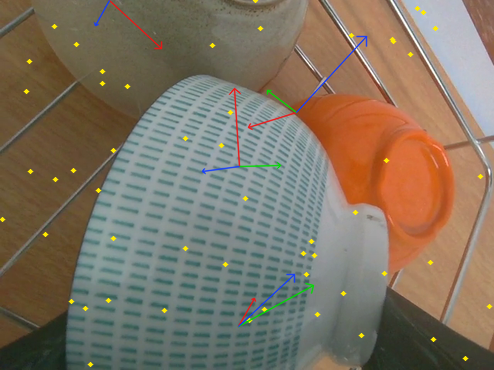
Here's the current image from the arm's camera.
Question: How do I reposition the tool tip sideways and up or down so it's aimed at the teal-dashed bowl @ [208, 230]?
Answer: 8 millimeters left, then 35 millimeters up

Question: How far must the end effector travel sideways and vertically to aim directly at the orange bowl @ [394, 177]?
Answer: 66 millimeters right, then 15 millimeters up

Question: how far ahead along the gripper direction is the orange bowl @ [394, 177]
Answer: 53 millimeters

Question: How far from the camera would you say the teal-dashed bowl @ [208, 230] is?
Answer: 64 millimeters

